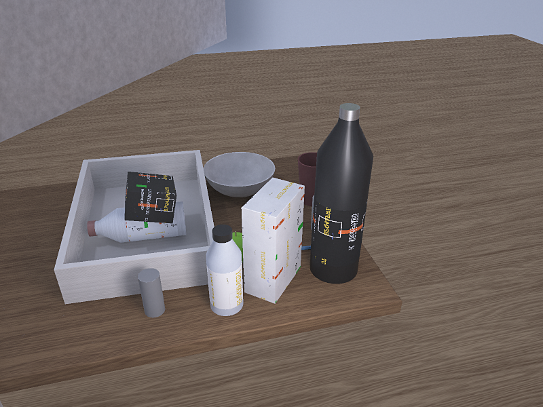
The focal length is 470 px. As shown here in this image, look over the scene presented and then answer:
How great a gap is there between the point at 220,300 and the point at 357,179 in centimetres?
28.6

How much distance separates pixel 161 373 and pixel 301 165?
1082 mm

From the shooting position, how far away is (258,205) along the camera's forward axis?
2.340ft

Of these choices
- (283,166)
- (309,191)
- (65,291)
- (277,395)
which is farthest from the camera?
(277,395)

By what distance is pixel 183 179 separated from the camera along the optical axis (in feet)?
3.66

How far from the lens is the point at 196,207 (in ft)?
3.36

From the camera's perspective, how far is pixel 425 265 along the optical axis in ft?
7.19

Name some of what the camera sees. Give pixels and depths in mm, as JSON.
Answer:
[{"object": "box", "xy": [150, 197], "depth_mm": 847}, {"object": "bottle", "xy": [137, 228], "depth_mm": 882}]

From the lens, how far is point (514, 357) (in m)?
1.75

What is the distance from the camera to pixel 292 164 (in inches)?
47.15

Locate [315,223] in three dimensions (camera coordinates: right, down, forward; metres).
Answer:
(0.074, 0.034, 0.789)

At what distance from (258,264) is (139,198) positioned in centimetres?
25.8

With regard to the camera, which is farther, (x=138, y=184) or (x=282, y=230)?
(x=138, y=184)

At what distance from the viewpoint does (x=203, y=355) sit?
68.97 inches

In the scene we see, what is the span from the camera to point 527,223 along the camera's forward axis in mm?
2482

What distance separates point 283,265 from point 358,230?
138 millimetres

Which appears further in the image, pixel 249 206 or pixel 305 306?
pixel 305 306

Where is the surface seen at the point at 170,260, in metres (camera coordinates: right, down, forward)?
(-0.168, 0.095, 0.777)
